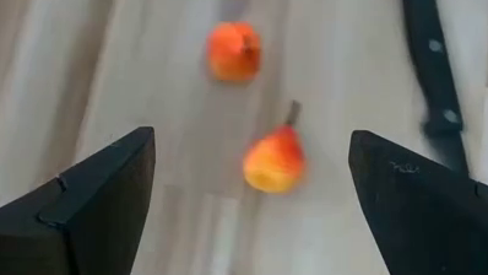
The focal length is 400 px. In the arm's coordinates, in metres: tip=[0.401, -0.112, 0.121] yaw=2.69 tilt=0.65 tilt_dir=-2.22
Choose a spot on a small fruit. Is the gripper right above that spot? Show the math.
Small fruit: pixel (275, 163)
Going straight down, the gripper lands at: (207, 175)
Offset right in the picture: about 0.029 m
Offset up in the picture: about 0.004 m
Picture right, in the arm's axes = (cos(yaw), sin(yaw)) = (cos(2.69), sin(2.69)) = (-0.900, 0.436)
Picture up, in the arm's axes = (-sin(yaw), cos(yaw)) = (-0.436, -0.900)
Move = offset right * picture right + offset up * picture up = 0.029 * (-0.900, 0.436) + 0.004 * (-0.436, -0.900) = (-0.028, 0.009) m
Goal = tip + move = (0.401, -0.112) + (-0.028, 0.009) = (0.373, -0.103) m
Length of the move = sqrt((-0.028)^2 + 0.009^2) = 0.029 m
Lined up (within 0.02 m)? 0.029 >= 0.02, so no
